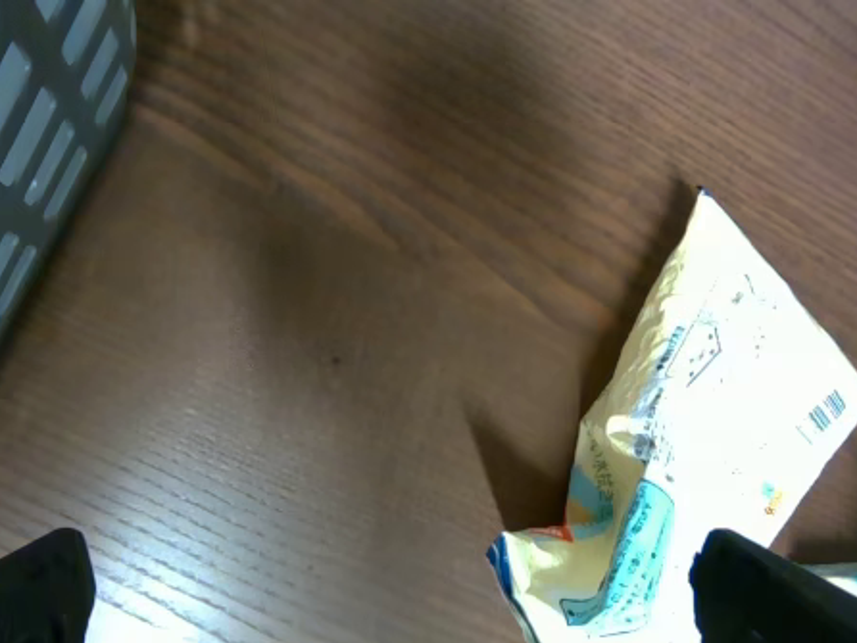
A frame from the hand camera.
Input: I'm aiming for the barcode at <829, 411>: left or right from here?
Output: Right.
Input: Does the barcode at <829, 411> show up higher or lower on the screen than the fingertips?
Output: Higher.
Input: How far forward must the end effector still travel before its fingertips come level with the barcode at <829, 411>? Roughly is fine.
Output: 156 mm.
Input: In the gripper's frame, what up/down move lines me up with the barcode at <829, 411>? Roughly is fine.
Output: 70 mm down.
